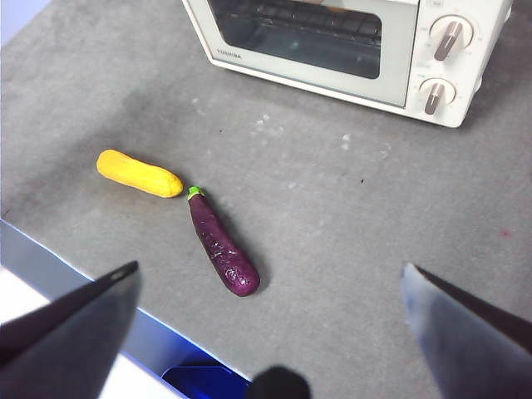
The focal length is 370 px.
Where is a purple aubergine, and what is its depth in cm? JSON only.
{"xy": [238, 274], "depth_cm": 39.6}
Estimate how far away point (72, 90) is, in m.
0.645
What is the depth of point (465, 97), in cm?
39.1
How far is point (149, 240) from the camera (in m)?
0.479
